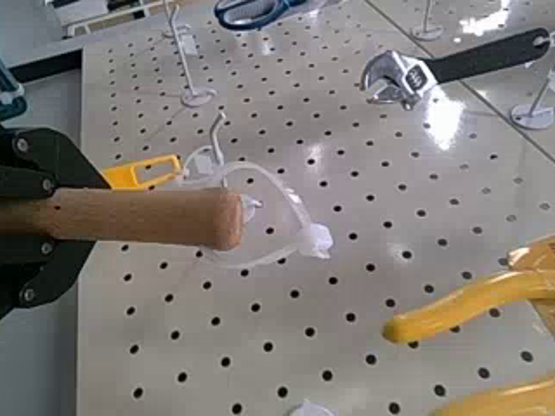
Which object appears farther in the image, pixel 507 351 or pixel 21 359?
pixel 21 359

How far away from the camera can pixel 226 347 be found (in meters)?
0.244

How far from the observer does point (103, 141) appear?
389mm

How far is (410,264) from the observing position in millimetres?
270

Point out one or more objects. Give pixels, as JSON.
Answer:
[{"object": "wooden handle", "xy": [137, 217]}]

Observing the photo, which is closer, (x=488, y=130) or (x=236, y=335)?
(x=236, y=335)

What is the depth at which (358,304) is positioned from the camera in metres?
0.255

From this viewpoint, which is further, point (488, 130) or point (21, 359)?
point (488, 130)

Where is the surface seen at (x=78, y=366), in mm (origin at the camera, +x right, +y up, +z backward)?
(-133, -107, -244)

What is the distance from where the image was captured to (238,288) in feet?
0.884

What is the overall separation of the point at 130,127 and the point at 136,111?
26mm

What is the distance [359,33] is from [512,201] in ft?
0.934

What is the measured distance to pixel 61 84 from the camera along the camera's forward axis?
52.4 cm

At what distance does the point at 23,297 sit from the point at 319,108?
13.13 inches

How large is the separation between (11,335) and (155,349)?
0.466 feet

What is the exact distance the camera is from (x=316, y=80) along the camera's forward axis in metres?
0.416

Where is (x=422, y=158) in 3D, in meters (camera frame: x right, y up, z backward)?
(0.125, 0.043, -0.331)

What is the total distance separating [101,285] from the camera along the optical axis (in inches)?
11.09
